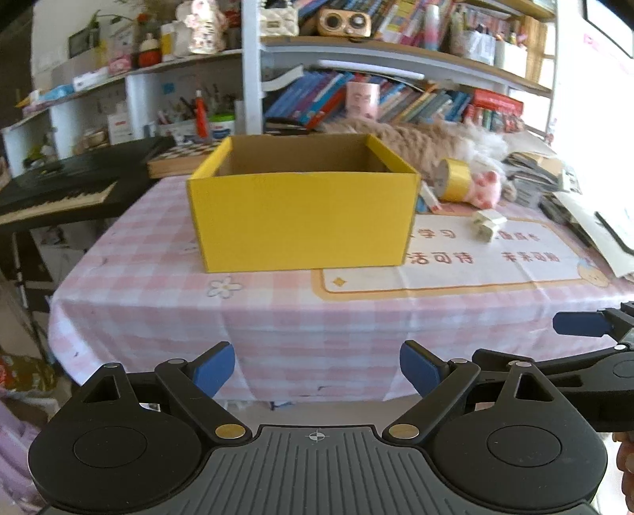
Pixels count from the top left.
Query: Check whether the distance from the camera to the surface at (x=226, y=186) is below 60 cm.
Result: Yes
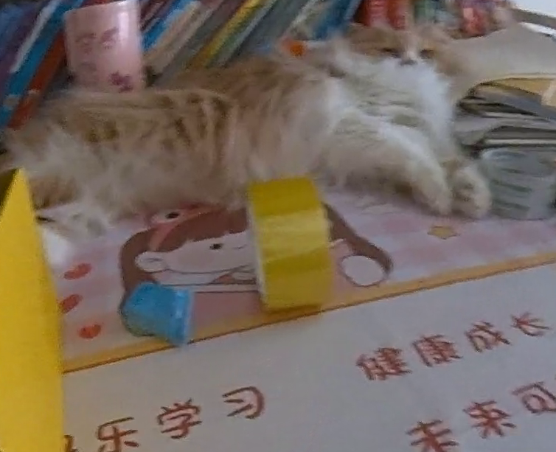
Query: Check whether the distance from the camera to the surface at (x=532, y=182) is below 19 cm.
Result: No
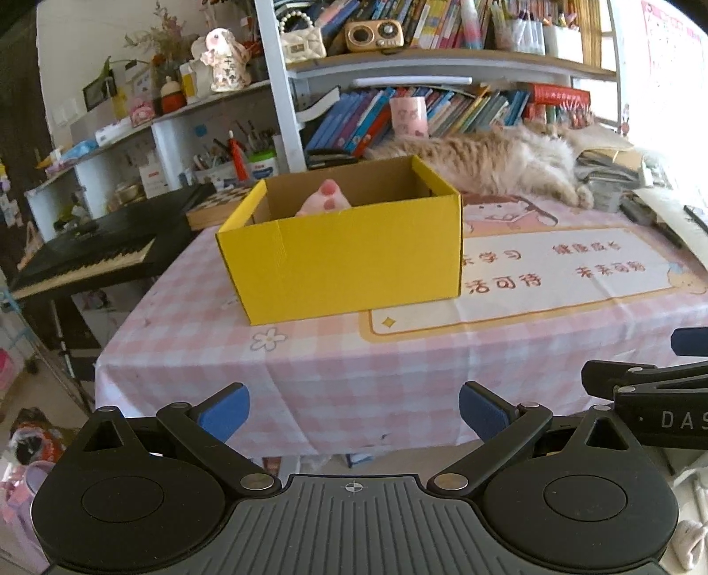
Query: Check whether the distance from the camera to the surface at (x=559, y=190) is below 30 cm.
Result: No
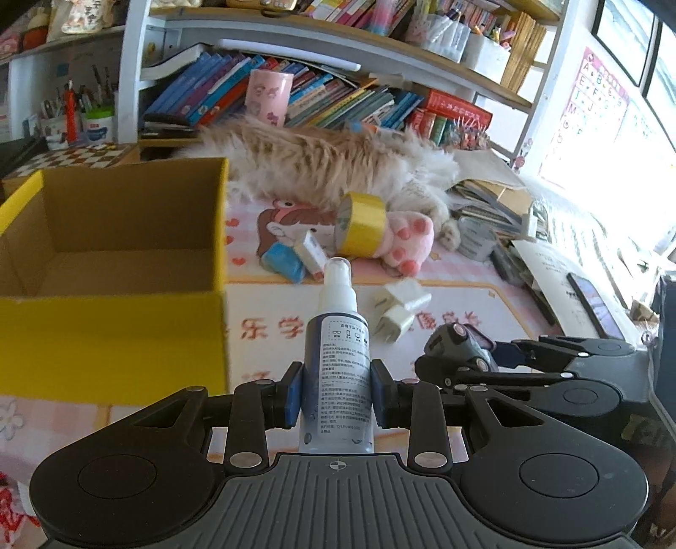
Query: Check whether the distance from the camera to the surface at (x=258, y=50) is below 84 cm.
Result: Yes
